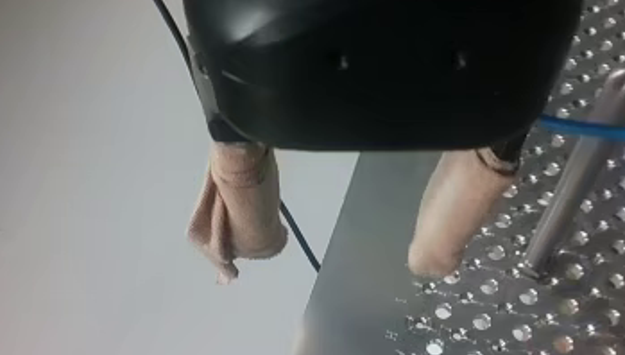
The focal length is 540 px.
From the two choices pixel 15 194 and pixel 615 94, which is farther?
pixel 15 194

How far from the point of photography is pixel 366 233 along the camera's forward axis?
0.32 meters

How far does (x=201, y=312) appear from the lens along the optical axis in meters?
1.03

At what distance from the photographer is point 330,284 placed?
30.6 centimetres

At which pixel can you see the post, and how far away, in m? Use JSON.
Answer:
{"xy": [581, 165], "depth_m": 0.200}

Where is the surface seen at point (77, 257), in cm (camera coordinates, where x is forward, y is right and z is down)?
(112.8, -48.4, 16.5)

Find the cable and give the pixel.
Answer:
(620,131)

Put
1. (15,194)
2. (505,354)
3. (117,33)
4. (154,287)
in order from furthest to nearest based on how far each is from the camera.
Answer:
(117,33)
(15,194)
(154,287)
(505,354)

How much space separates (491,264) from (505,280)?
0.01m

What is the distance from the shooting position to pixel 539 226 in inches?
10.07

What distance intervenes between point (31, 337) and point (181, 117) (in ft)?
1.82

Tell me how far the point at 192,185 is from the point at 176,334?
1.051ft

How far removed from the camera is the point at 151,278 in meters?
1.08

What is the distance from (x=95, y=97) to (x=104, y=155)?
175mm

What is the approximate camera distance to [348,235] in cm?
31.9

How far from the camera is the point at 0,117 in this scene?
4.443 ft

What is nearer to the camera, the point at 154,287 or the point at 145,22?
the point at 154,287

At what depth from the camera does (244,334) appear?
100.2cm

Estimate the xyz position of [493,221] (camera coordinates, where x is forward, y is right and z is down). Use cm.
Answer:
(30.8, 10.3, 2.5)
